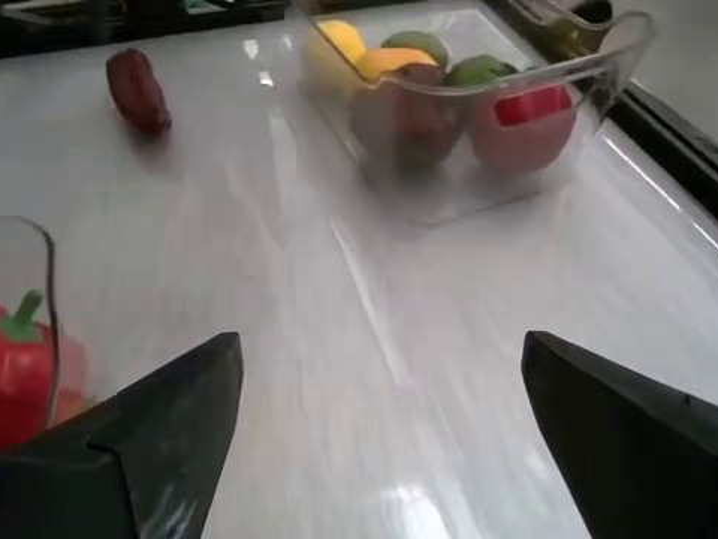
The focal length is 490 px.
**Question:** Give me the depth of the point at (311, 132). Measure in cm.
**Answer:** Approximately 40.2 centimetres.

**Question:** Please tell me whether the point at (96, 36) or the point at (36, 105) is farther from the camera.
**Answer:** It would be the point at (96, 36).

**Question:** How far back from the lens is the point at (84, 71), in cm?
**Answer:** About 47.2 centimetres.

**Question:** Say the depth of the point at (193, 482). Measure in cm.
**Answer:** Maybe 8.0 centimetres.

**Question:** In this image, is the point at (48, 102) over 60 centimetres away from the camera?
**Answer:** no

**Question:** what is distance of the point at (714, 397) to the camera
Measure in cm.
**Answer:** The camera is 25.7 centimetres from the point at (714, 397).

